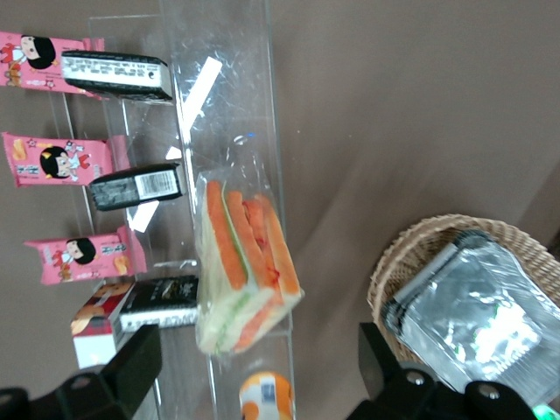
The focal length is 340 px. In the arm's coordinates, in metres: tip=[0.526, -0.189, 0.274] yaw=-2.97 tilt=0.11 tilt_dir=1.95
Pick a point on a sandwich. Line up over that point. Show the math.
Sandwich: at (245, 266)
Going straight down, the gripper lands at: (264, 295)
Offset right in the image ≈ -0.011 m
Offset up in the image ≈ 0.012 m
Image right, in the arm's axes = (cos(yaw), sin(yaw)) = (cos(-2.97), sin(-2.97)) = (-0.985, -0.171)
Image up, in the arm's axes = (-sin(yaw), cos(yaw)) = (0.171, -0.985)
Move = offset right × image right + offset up × image up = -0.011 × (-0.985, -0.171) + 0.012 × (0.171, -0.985) = (0.013, -0.010) m
New position = tip + move = (0.526, -0.189) + (0.013, -0.010) = (0.539, -0.199) m
Distance to move = √(0.013² + (-0.010)²) = 0.016 m
Lined up before the move (within 0.02 m)? 0.016 < 0.02, so yes
